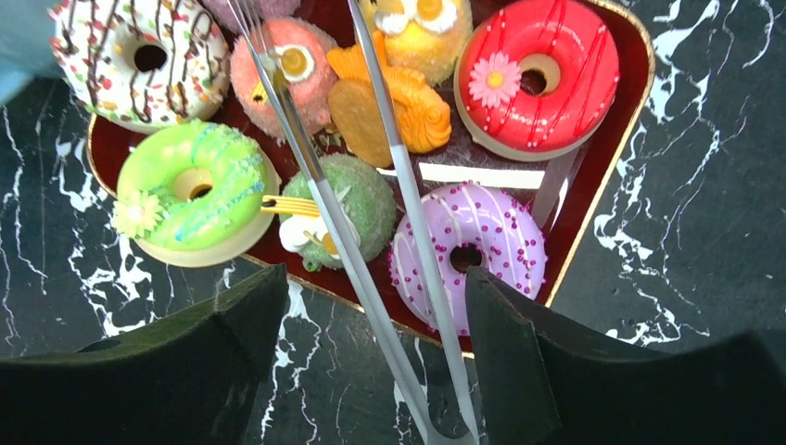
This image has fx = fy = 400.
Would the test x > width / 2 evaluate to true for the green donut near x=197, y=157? no
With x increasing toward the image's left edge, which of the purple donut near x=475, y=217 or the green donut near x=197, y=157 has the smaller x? the purple donut
